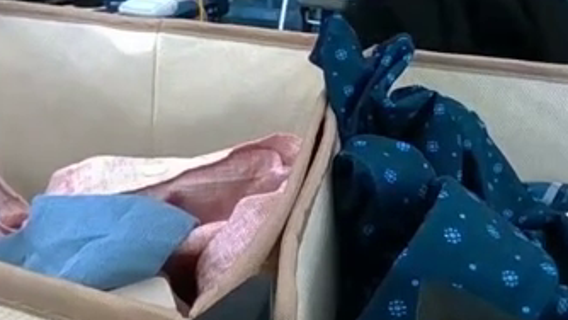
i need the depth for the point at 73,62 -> 41.0cm.
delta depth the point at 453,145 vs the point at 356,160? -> 3.7cm.
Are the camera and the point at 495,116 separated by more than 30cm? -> Yes.
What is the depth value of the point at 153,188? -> 30.9cm.
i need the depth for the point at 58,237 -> 25.2cm.
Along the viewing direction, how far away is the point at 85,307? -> 11.6cm.
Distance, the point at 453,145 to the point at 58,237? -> 18.0cm.
